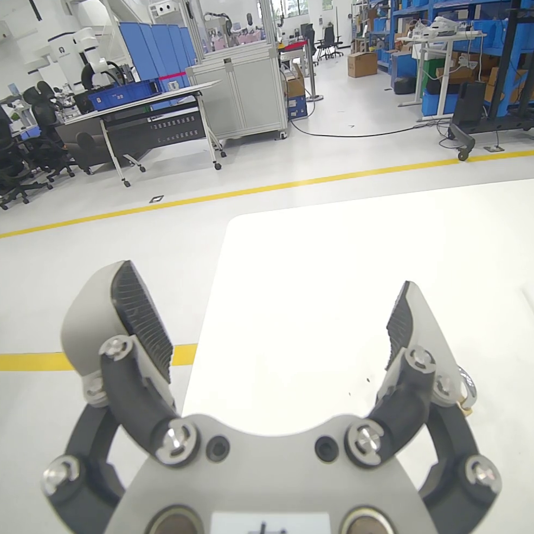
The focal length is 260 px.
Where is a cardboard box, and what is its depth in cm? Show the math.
Pixel: (360, 64)
Edge pixels: (348, 65), (377, 64)
Span in the image = √((377 - 348)² + (65 - 64)²) = 29 px
Physical span ≈ 53.6 cm
Distance from the camera = focal length · physical span / span in the image = 260 · 53.6 / 29 = 480.6 cm
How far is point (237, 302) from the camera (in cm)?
37.7
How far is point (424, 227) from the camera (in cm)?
42.0
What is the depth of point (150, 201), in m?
2.31
